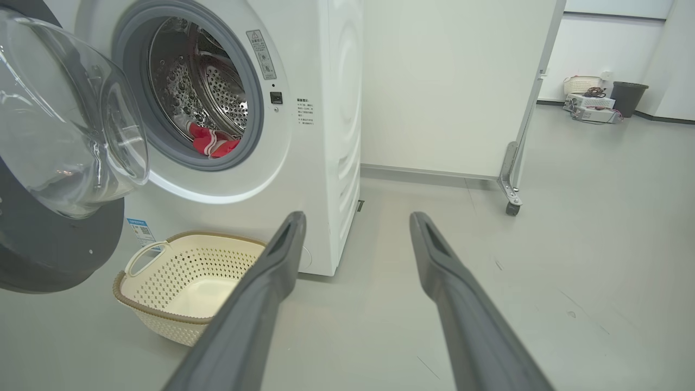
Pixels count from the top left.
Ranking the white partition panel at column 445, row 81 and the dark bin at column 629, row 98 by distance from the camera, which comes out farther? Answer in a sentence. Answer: Between the white partition panel at column 445, row 81 and the dark bin at column 629, row 98, the object deeper in the scene is the dark bin.
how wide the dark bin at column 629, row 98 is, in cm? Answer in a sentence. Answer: From the image, the width of the dark bin at column 629, row 98 is estimated at 23.1 centimeters.
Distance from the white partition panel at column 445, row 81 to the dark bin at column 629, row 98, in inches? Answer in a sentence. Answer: The dark bin at column 629, row 98 and the white partition panel at column 445, row 81 are 96.9 inches apart.
